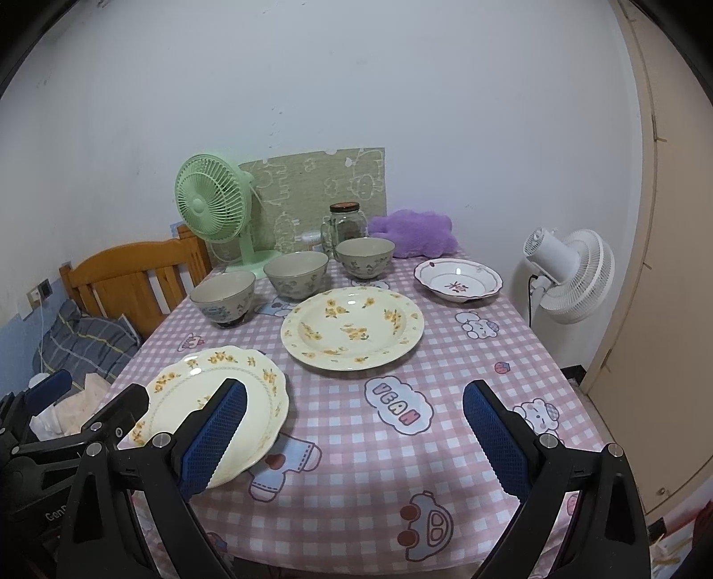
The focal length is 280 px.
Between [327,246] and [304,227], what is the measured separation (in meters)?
0.122

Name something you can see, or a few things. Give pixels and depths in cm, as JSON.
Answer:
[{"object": "small white dish", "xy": [458, 279], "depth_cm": 54.4}, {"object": "white fan", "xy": [566, 272], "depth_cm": 56.7}, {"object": "pink checked tablecloth", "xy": [446, 356], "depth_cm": 35.9}]

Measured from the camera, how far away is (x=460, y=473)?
0.212 metres

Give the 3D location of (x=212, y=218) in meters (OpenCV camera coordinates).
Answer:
(-0.303, -0.186, 0.511)

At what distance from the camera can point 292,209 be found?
2.347 feet

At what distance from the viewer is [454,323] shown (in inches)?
16.79

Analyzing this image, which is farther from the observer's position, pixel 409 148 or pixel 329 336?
pixel 409 148

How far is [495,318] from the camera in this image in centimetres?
42.5

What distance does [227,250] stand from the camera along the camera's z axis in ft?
2.546

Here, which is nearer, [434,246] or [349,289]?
[349,289]

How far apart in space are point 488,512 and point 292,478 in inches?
7.36

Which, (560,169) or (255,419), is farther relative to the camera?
(560,169)

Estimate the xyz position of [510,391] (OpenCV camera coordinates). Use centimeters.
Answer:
(19.4, 10.7, 28.8)

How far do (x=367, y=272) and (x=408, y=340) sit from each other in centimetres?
22.9

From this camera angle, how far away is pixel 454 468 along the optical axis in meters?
0.219

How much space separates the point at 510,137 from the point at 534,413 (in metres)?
0.733

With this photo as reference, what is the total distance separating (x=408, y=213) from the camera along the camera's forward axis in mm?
667

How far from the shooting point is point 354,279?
588 mm
